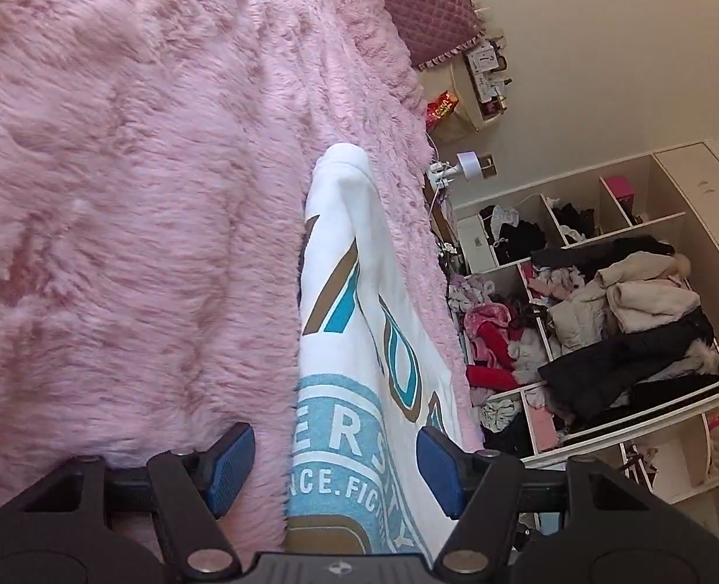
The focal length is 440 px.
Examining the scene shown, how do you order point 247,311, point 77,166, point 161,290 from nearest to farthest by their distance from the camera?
point 77,166 → point 161,290 → point 247,311

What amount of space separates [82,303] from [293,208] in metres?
0.161

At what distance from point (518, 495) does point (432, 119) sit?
1.858m

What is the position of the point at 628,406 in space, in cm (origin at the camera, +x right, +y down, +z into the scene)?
(129.8, 51.2, 173.3)

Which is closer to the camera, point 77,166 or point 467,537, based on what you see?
point 467,537

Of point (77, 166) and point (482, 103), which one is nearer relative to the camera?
point (77, 166)

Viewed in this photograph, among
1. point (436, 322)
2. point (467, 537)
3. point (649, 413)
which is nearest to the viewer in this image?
point (467, 537)

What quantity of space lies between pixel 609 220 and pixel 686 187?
64.2 cm

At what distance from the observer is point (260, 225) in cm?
19.5

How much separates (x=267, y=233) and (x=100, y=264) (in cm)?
10.6

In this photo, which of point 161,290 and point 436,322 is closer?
point 161,290

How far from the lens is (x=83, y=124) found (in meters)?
0.101

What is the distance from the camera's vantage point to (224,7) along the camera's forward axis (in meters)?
0.244

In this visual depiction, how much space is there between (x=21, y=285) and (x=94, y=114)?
0.204 feet

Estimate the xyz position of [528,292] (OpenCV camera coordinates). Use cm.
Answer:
(97.4, -1.3, 237.9)

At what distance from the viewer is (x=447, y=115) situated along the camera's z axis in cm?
185.3

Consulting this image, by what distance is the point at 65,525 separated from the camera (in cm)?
5.5

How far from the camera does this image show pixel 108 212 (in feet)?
0.347

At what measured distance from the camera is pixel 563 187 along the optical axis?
2710mm

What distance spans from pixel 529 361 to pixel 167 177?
221.5 centimetres

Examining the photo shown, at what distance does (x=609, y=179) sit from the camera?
2611mm

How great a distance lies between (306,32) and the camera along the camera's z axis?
50.5 cm

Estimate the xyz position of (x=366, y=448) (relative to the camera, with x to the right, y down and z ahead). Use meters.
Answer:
(0.003, 0.056, 0.149)
